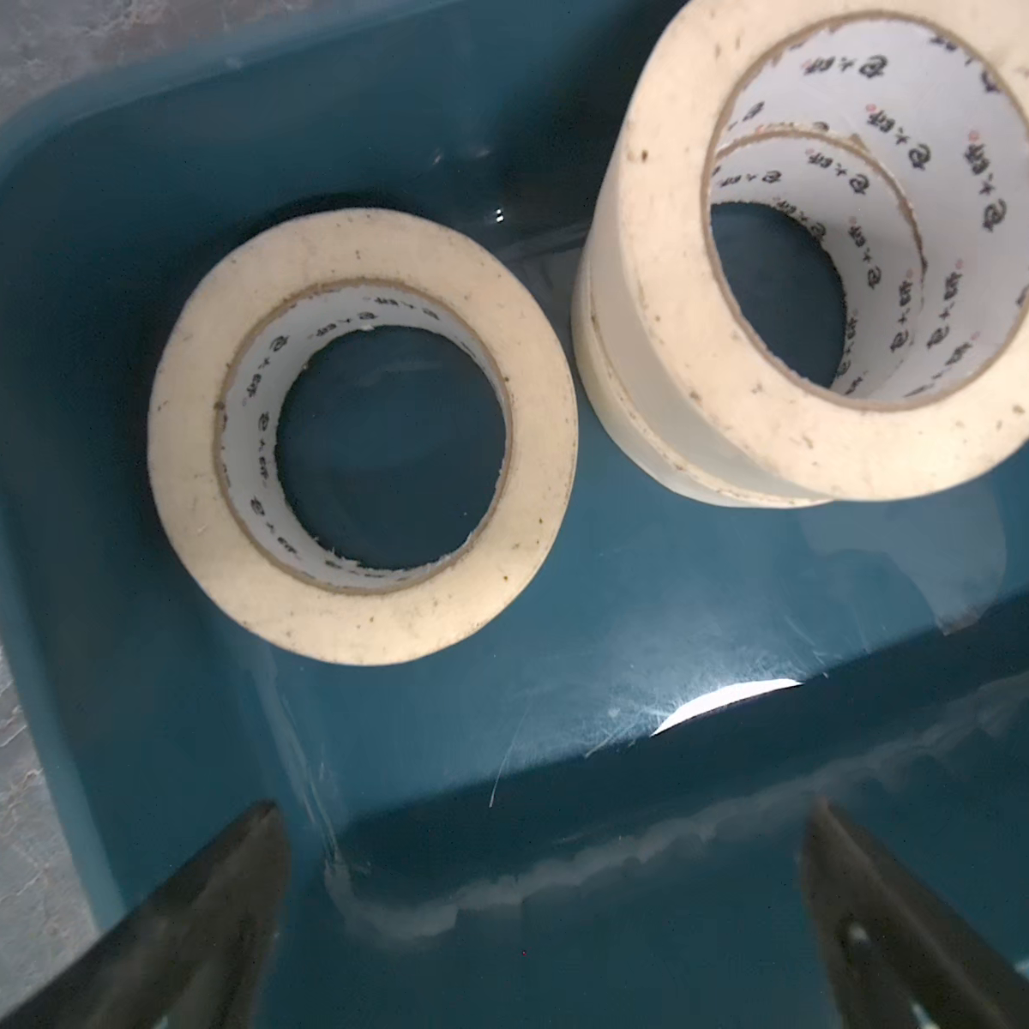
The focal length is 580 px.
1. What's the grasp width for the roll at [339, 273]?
12 cm
